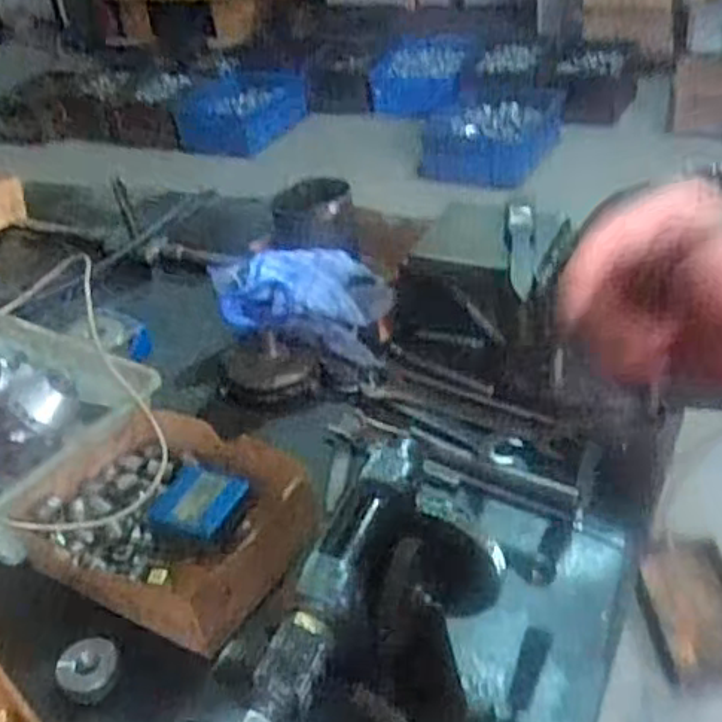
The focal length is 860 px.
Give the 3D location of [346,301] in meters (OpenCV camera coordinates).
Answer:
(-0.013, -0.050, 0.722)

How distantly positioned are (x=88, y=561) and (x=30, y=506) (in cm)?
5.7

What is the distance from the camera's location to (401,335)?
766 millimetres

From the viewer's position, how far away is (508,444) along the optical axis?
0.641 m

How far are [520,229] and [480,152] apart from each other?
2268 millimetres

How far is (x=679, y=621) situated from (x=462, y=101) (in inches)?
78.83

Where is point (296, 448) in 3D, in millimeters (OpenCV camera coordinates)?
(-54, 74, 727)

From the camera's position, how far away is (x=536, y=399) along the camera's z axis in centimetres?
67.6

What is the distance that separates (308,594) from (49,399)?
394mm

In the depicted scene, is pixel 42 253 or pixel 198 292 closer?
pixel 198 292

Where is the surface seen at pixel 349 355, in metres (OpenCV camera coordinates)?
(-0.010, -0.005, 0.729)

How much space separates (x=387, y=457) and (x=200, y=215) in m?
0.689

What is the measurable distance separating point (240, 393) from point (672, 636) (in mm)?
803

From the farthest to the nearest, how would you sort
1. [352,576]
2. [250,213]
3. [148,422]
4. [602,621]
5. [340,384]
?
[250,213] → [340,384] → [148,422] → [602,621] → [352,576]

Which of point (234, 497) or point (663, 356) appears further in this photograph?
point (234, 497)

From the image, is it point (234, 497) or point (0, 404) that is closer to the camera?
point (234, 497)

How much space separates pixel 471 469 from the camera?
623 millimetres

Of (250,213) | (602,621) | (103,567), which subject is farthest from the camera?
(250,213)

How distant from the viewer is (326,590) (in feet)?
1.089

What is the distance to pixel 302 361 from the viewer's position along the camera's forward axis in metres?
0.731

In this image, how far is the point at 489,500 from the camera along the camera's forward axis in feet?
1.985

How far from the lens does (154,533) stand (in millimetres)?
587

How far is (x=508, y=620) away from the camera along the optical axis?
520mm
